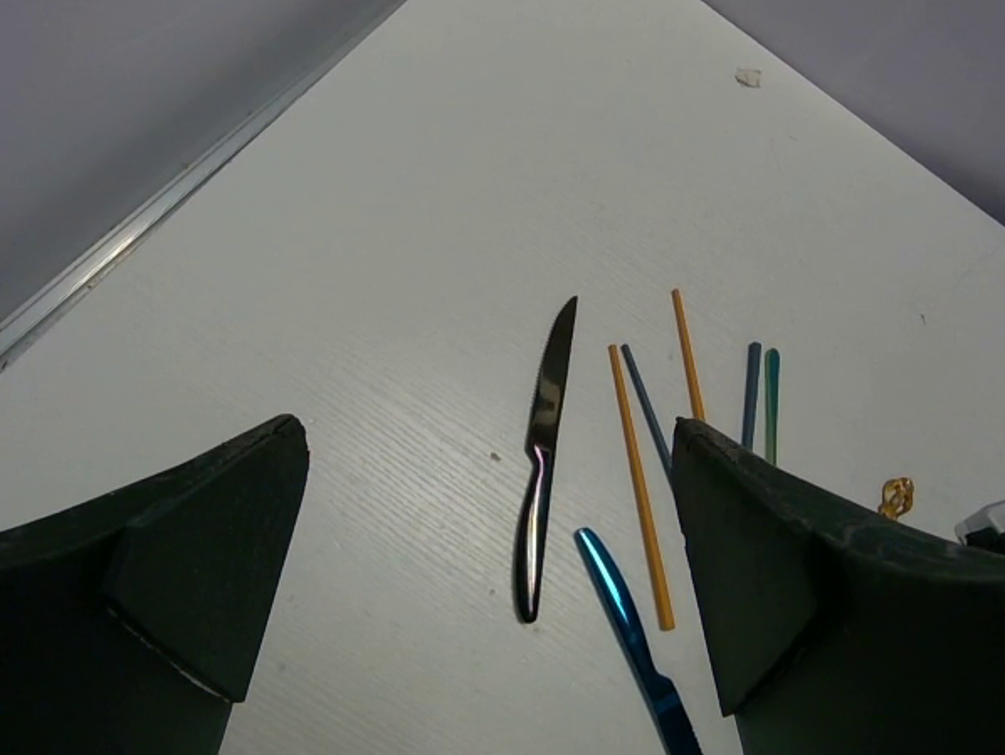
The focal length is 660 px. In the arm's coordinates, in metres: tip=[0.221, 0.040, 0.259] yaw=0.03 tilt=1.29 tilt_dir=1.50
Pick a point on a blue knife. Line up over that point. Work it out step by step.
Blue knife: at (669, 717)
Going straight down, the gripper lands at: (359, 549)
Gap right in the image ≈ 0.189 m
Gap up in the image ≈ -0.090 m
Image right, in the arm's axes = (cos(yaw), sin(yaw)) = (cos(0.03), sin(0.03)) = (1.000, 0.030)
Image up, in the arm's axes = (-sin(yaw), cos(yaw)) = (-0.030, 1.000)
Move = gap right × image right + gap up × image up = 0.189 × (1.000, 0.030) + (-0.090) × (-0.030, 1.000) = (0.192, -0.084) m
New position = tip + move = (0.221, 0.040) + (0.192, -0.084) = (0.413, -0.044) m
Distance to move = √(0.192² + (-0.084)²) = 0.210 m
Lined up already (within 0.02 m)? 0.210 ≥ 0.02, so no
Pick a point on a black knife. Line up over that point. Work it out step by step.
Black knife: at (550, 385)
Going straight down, the gripper lands at: (359, 549)
Gap right in the image ≈ 0.114 m
Gap up in the image ≈ 0.110 m
Image right, in the arm's axes = (cos(yaw), sin(yaw)) = (cos(0.03), sin(0.03)) = (1.000, 0.030)
Image up, in the arm's axes = (-sin(yaw), cos(yaw)) = (-0.030, 1.000)
Move = gap right × image right + gap up × image up = 0.114 × (1.000, 0.030) + 0.110 × (-0.030, 1.000) = (0.111, 0.113) m
New position = tip + move = (0.221, 0.040) + (0.111, 0.113) = (0.332, 0.153) m
Distance to move = √(0.111² + 0.113²) = 0.158 m
Lined up already (within 0.02 m)? 0.158 ≥ 0.02, so no
